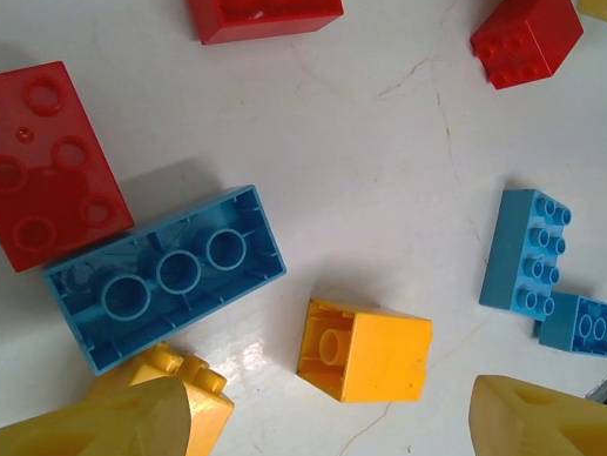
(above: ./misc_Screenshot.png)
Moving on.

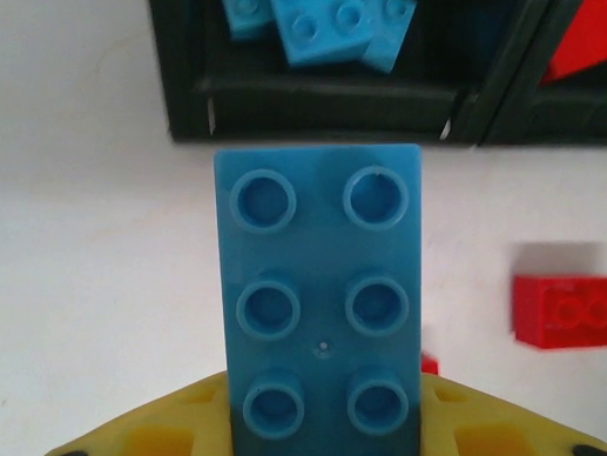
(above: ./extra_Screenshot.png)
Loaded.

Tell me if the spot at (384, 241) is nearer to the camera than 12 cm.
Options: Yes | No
Yes

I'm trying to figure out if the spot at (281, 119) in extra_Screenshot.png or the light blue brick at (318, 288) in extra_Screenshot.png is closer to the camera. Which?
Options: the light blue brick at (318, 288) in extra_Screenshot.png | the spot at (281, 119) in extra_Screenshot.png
the light blue brick at (318, 288) in extra_Screenshot.png

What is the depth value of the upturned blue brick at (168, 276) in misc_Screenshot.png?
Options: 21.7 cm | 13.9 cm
13.9 cm

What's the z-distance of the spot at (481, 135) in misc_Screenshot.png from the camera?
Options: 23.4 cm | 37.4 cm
23.4 cm

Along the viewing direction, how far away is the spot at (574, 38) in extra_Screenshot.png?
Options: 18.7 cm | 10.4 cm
18.7 cm

